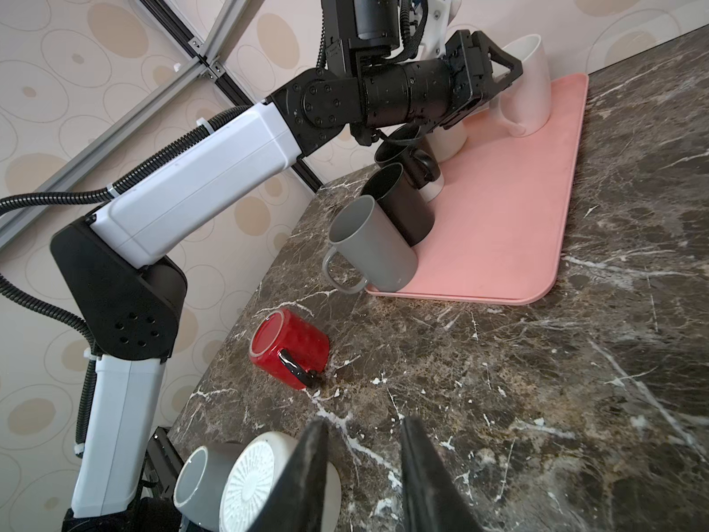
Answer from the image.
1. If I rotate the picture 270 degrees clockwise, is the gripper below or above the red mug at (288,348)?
above
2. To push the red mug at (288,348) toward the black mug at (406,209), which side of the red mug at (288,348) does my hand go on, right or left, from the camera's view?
left
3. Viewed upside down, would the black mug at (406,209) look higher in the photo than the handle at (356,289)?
no
